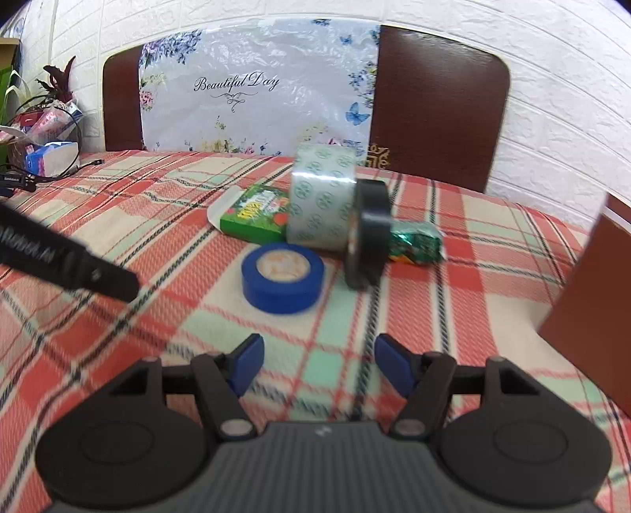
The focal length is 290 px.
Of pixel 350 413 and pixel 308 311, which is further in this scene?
pixel 308 311

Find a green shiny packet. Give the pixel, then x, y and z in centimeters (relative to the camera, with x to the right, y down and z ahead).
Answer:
[416, 245], at (7.3, -2.1, 22.0)

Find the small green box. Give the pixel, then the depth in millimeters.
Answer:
[252,215], 234 millimeters

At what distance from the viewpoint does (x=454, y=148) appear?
392mm

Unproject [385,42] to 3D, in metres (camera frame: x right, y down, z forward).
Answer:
(0.093, -0.338, 0.327)

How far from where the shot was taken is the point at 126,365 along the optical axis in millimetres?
131

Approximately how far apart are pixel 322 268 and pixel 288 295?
0.032m

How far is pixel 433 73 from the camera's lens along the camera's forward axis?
1.105 ft

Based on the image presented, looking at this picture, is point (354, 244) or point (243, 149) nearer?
point (354, 244)

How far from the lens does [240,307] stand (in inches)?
7.09

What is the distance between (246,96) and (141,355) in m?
0.440

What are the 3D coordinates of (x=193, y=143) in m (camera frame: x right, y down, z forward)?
(-0.251, -0.249, 0.488)

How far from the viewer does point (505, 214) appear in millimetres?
330

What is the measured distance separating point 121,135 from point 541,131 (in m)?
0.849

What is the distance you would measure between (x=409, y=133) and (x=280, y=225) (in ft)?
0.972

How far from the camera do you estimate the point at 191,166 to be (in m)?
0.387

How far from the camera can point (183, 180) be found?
340 mm

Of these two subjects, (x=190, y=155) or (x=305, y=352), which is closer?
(x=305, y=352)

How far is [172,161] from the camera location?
16.29 inches
